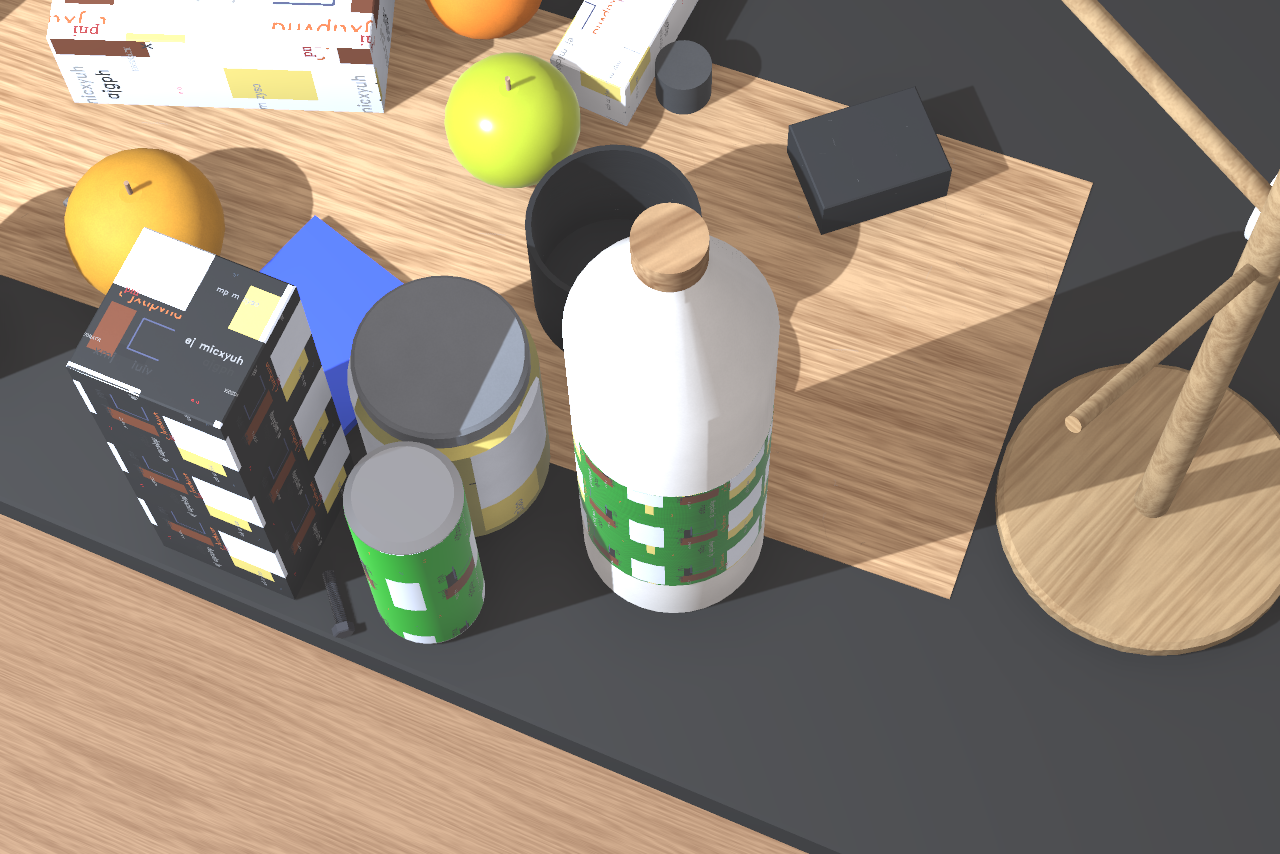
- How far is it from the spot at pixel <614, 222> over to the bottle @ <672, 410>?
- 1.0 feet.
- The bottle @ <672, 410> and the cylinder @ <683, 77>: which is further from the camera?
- The cylinder.
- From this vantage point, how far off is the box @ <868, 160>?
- 4.2 feet.
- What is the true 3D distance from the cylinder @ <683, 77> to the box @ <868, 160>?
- 0.3 feet.
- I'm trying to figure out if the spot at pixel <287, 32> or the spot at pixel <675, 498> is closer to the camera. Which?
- The spot at pixel <675, 498>.
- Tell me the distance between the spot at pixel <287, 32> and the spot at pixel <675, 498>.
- 1.2 feet.
